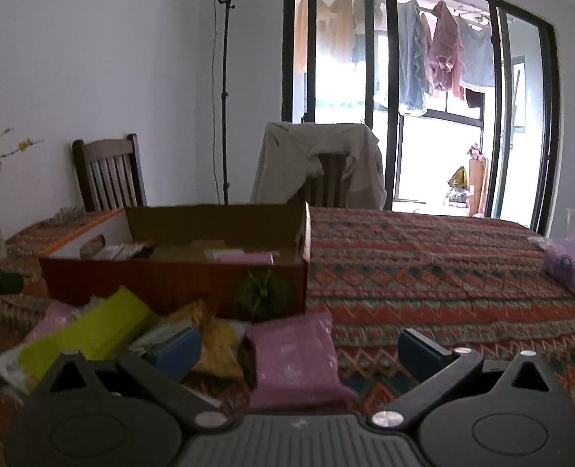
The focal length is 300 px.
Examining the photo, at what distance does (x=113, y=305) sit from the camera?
0.720ft

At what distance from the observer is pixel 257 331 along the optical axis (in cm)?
23.6

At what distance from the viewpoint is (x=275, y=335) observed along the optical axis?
9.12 inches

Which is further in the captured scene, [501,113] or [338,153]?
[501,113]

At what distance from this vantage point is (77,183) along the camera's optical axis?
85.8cm

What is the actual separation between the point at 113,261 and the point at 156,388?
0.244 m

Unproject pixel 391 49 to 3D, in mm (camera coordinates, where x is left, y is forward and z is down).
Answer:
(-707, 1743, -1312)

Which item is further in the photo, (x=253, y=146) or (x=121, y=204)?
(x=253, y=146)

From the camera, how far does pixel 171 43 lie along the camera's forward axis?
1.393 meters

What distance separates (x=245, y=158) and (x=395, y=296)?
1.768m

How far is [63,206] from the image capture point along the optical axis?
0.794 m

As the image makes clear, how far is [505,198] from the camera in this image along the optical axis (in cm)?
203.9

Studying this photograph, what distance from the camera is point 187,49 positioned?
161.0 cm

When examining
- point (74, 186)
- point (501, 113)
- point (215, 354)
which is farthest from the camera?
point (501, 113)

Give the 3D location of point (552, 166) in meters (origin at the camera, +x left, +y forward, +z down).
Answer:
(-2.281, 1.817, -0.662)

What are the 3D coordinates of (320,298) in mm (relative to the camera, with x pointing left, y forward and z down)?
(-37, 333, 73)

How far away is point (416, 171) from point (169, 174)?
289.6 cm

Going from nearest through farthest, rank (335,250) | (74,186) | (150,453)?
(150,453) < (335,250) < (74,186)

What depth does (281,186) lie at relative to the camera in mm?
1243

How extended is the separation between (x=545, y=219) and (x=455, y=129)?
5.823ft

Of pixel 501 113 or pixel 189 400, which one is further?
pixel 501 113

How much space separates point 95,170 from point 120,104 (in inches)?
14.31

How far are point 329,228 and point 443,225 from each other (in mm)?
274
